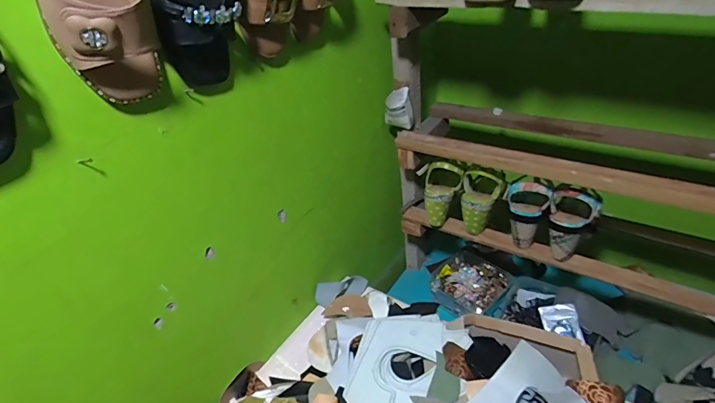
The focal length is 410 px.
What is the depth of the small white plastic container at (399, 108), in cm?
86.2
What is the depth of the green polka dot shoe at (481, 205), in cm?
84.5
